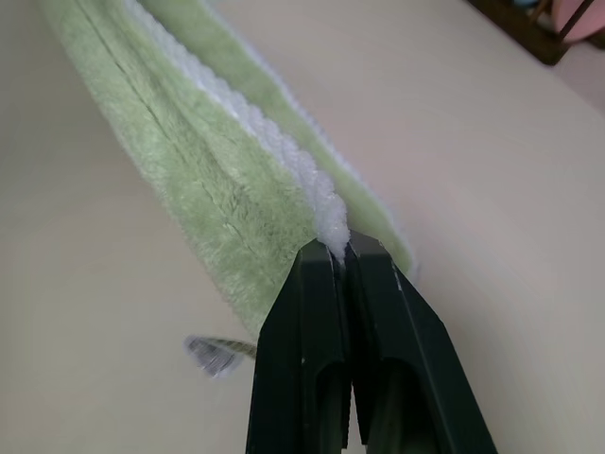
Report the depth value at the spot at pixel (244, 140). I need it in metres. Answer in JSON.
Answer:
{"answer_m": 0.116}
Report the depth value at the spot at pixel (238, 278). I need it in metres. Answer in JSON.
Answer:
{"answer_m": 0.107}
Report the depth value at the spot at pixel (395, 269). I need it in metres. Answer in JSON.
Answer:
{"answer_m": 0.073}
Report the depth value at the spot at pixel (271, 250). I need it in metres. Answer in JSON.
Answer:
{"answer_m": 0.105}
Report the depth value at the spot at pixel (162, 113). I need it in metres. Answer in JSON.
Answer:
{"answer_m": 0.122}
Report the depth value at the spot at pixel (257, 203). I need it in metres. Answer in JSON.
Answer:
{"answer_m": 0.110}
